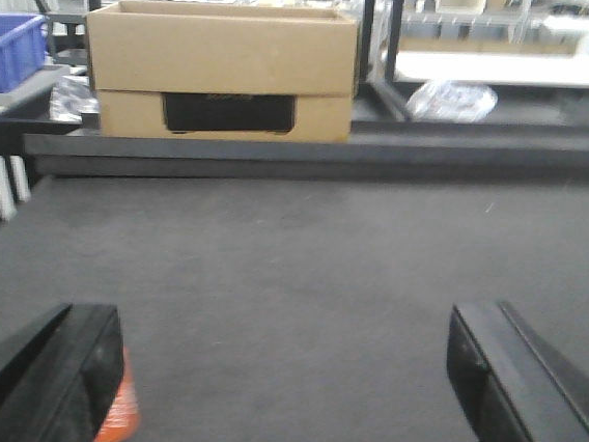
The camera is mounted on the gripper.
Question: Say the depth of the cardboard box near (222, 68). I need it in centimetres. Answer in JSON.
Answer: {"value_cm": 87.1}

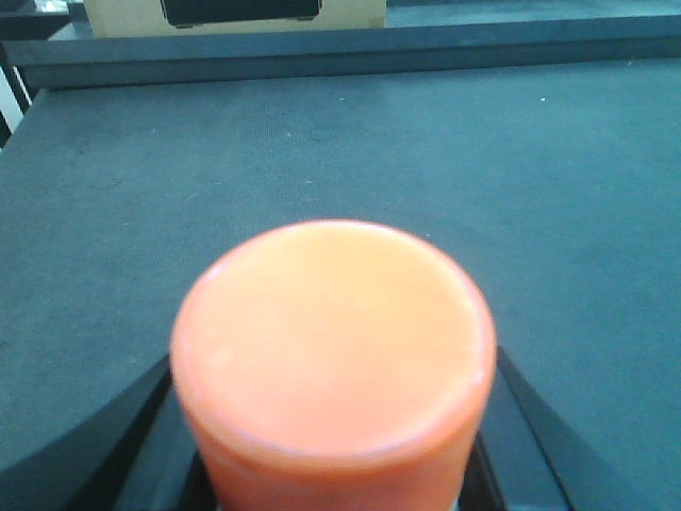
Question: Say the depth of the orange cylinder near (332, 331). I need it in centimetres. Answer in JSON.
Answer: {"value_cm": 8.3}

